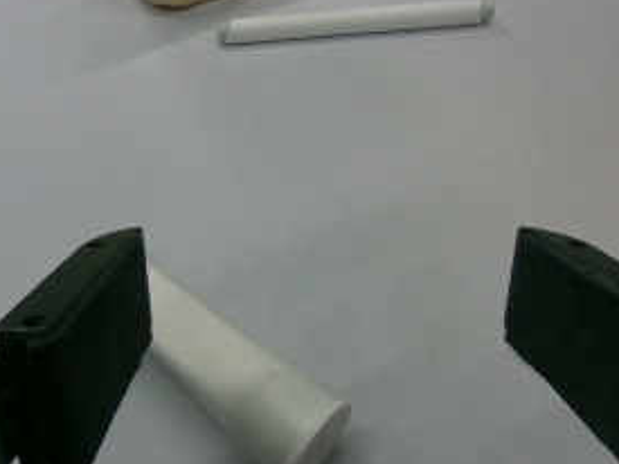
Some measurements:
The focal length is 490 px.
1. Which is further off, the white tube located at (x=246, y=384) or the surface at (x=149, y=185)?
The surface at (x=149, y=185).
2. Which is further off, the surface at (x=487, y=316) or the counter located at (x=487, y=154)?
The counter located at (x=487, y=154).
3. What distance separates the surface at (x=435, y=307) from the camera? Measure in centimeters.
Approx. 16.4 centimeters.
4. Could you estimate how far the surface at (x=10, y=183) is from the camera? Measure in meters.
Approx. 0.210 meters.
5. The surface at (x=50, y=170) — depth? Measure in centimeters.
Approx. 21.4 centimeters.
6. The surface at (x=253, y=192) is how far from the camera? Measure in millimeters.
Approx. 199 millimeters.
